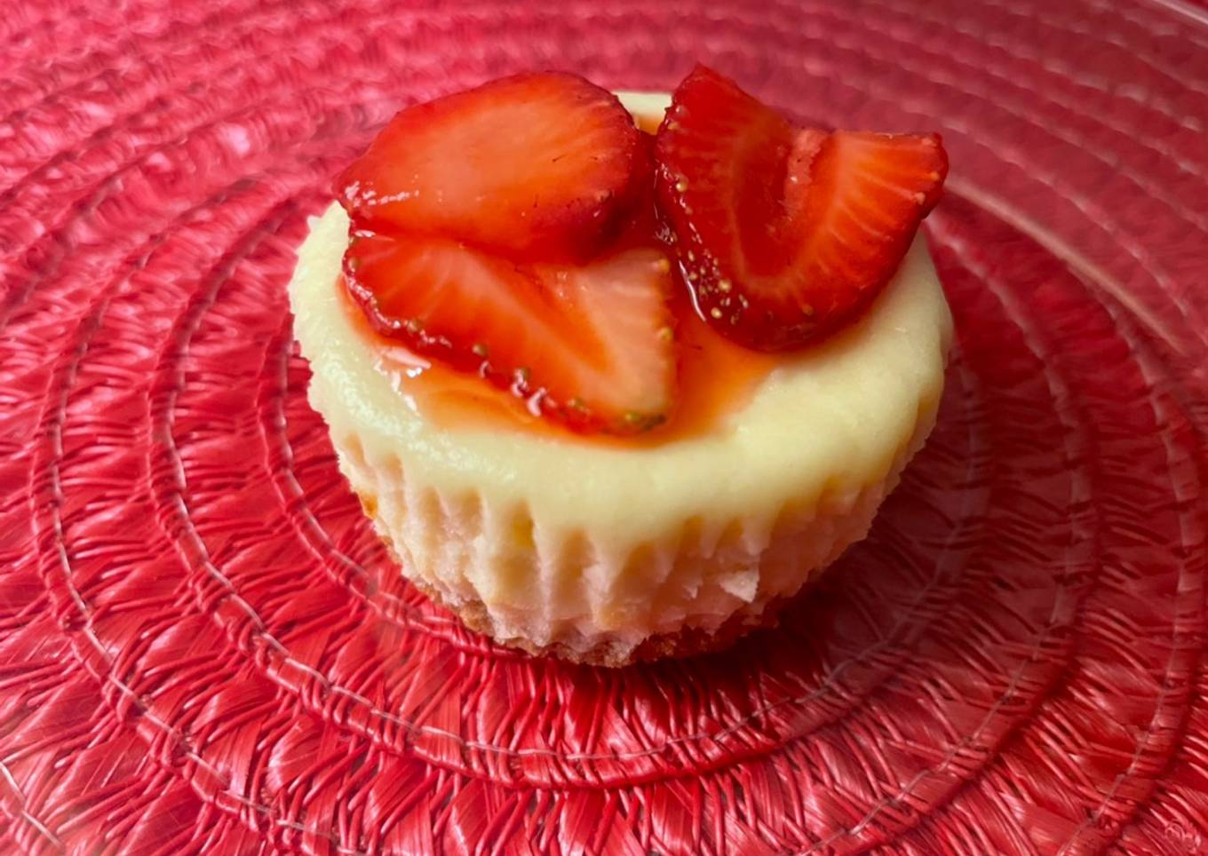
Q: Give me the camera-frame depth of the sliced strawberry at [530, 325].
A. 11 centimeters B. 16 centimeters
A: B.
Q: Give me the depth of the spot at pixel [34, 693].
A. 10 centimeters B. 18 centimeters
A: B.
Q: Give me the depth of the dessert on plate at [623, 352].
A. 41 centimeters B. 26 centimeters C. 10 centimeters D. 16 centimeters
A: D.
